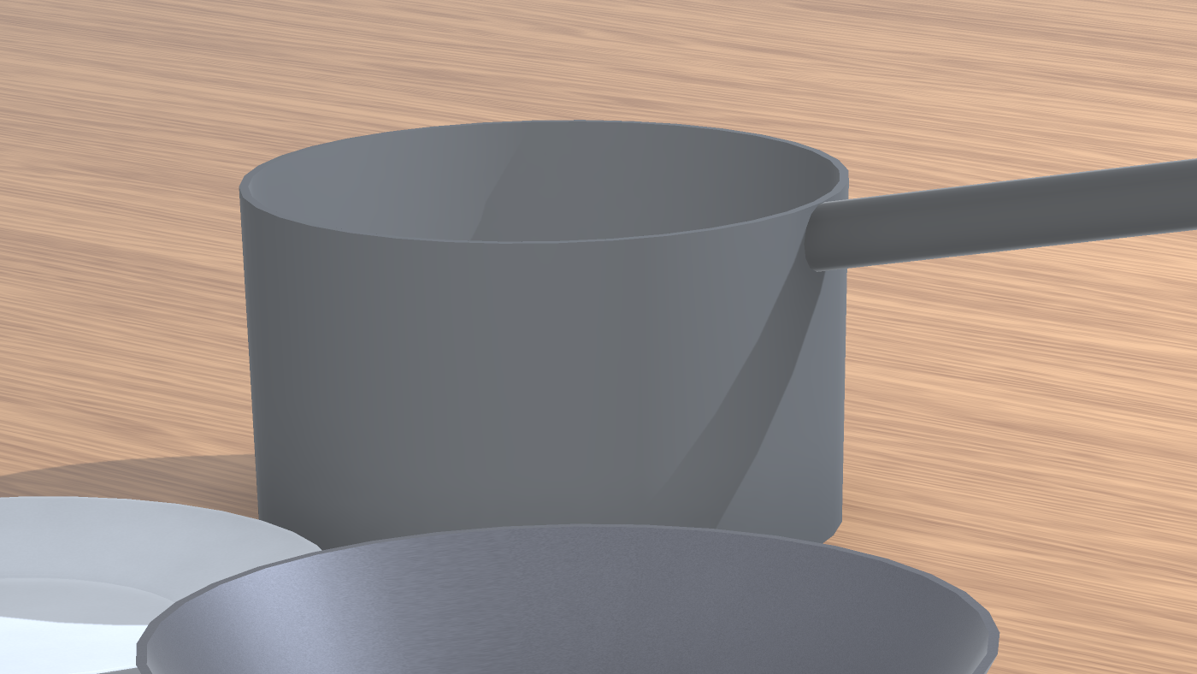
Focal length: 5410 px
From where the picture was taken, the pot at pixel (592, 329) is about 1.7 m away.
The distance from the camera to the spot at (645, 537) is 1.6 m.
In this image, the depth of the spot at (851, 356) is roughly 2.0 m.
